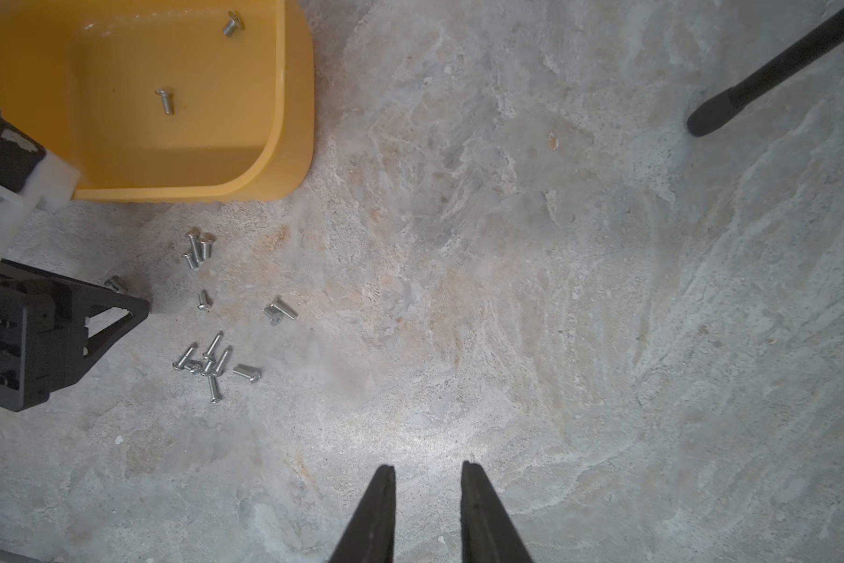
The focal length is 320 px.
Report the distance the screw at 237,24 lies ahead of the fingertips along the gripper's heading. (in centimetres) 25 centimetres
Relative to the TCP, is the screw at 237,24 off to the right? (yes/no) no
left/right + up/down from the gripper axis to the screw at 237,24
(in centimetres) left: 15 centimetres; up: 16 centimetres
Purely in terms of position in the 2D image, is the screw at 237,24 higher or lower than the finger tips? higher
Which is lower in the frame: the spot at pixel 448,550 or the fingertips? the spot at pixel 448,550
